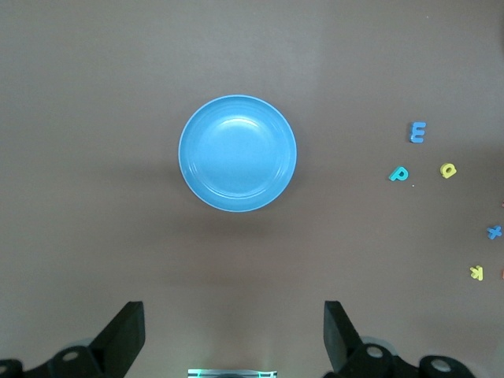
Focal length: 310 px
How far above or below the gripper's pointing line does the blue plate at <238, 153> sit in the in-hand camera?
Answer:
3.8 in up
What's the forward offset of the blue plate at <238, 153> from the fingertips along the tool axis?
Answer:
14.8 in
